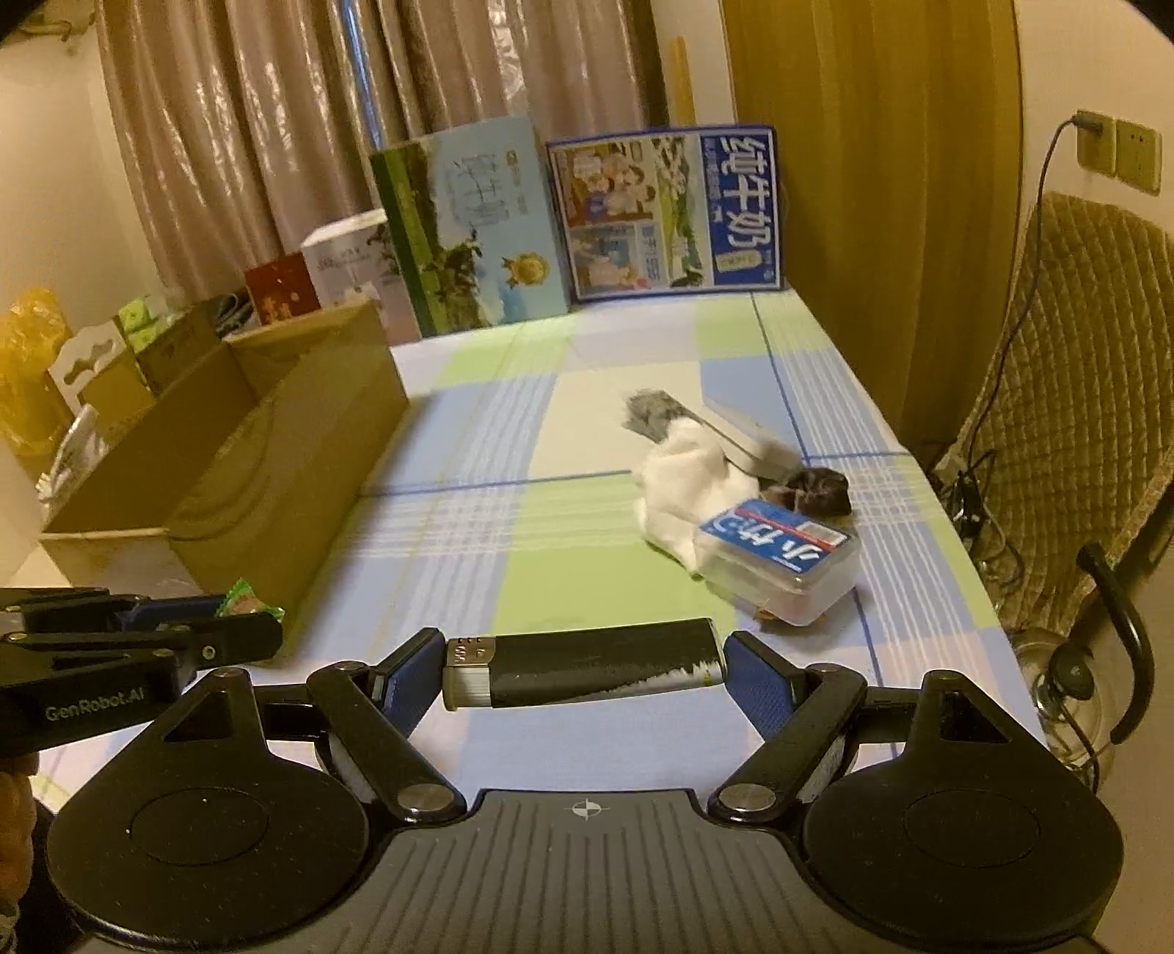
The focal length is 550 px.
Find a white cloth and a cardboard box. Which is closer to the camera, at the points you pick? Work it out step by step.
White cloth: at (687, 478), depth ≈ 34.5 cm
Cardboard box: at (242, 472), depth ≈ 31.0 cm
Compare the depths: 31.0 < 34.5
Closer: cardboard box
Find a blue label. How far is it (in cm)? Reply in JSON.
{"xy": [760, 528], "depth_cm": 29.5}
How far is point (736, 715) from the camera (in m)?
0.261
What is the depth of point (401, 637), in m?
0.335
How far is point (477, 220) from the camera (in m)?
0.598
